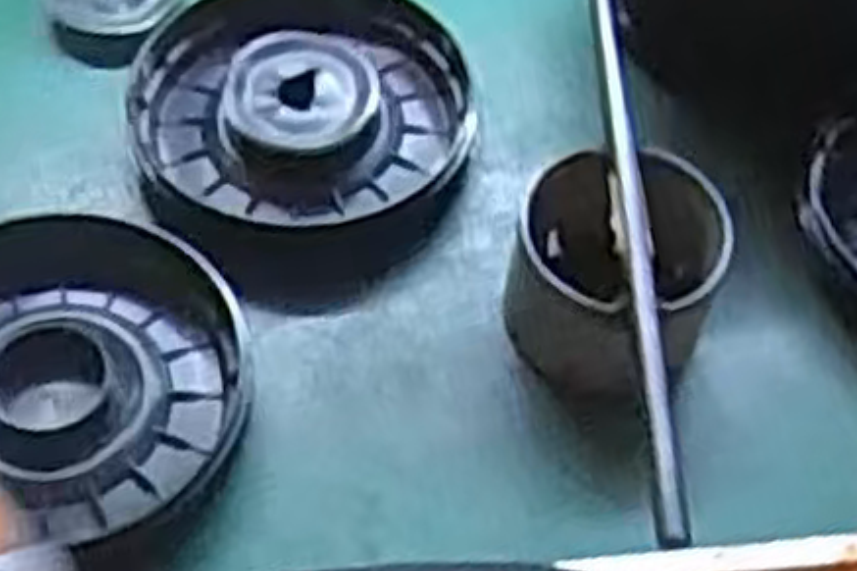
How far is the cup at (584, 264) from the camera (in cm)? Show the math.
Opposite edges: (598, 148), (598, 399)
True span ≈ 9.2 cm
Span in pixels = 399 − 148 = 251 px
Focal length ≈ 1490 px
Depth = focal length × true span ÷ span in pixels = 1490 × 9.2 ÷ 251 = 54.6 cm
